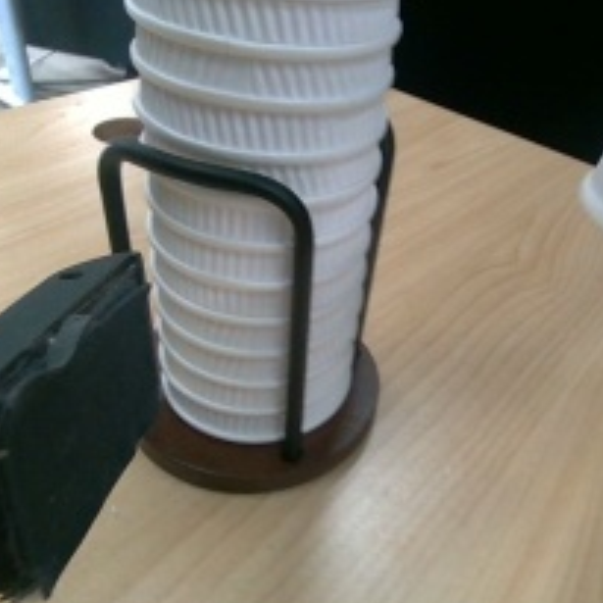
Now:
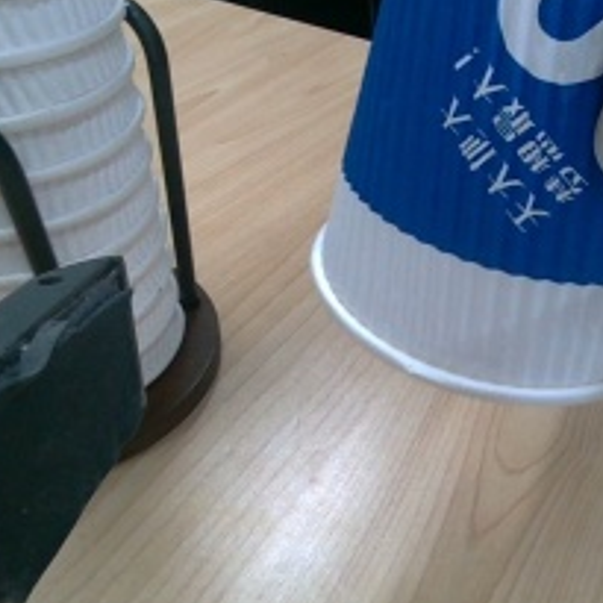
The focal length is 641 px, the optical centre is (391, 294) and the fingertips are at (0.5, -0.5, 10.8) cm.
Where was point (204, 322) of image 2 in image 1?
[367, 372]
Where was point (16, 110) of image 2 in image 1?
[314, 193]
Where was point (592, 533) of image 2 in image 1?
out of view
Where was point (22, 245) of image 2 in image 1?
[292, 295]
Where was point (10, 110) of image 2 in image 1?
[310, 193]
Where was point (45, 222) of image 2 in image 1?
[306, 279]
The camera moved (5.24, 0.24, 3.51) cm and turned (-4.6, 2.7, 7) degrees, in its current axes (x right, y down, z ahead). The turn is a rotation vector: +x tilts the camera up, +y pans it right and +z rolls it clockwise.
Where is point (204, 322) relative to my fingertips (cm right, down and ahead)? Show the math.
In image 1: (367, 372)
Lens distortion: small
With the camera's turn undone = (367, 372) rotated by (4.6, -2.7, -7) degrees = (344, 325)
Parallax in x = 344 - 204 = 140 px
Pixels from centre = 344 - 391 = -47 px
Depth = (focal length × move right - pixels from centre × move ahead) / parallax = (641 × 5.24 - (-47) × 3.51) / 140 = (3358.84 - (-164.97)) / 140 = 3523.81 / 140 = 25.2 cm
Right of the camera = (x - centre x) × depth / focal length = (204 - 391) × 25.2 / 641 = -7.4 cm
Down from the camera = (y - centre y) × depth / focal length = (322 - 294) × 25.2 / 641 = 1.1 cm
Offset = (right, down, depth) - fingertips = (-7.4, 1.1, 25.2) - (0.5, -0.5, 10.8) = (-7.9, 1.6, 14.4) cm
Between the fingers? no
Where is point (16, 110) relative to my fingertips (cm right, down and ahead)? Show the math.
In image 1: (314, 193)
Lens distortion: small
With the camera's turn undone = (314, 193) rotated by (4.6, -2.7, -7) degrees = (267, 151)
Parallax in x = 267 - 16 = 251 px
Pixels from centre = 267 - 391 = -124 px
Depth = (focal length × move right - pixels from centre × move ahead) / parallax = (641 × 5.24 - (-124) × 3.51) / 251 = (3358.84 - (-435.24)) / 251 = 3794.08 / 251 = 15.1 cm
Right of the camera = (x - centre x) × depth / focal length = (16 - 391) × 15.1 / 641 = -8.8 cm
Down from the camera = (y - centre y) × depth / focal length = (110 - 294) × 15.1 / 641 = -4.3 cm
Offset = (right, down, depth) - fingertips = (-8.8, -4.3, 15.1) - (0.5, -0.5, 10.8) = (-9.3, -3.8, 4.3) cm
Between the fingers? no
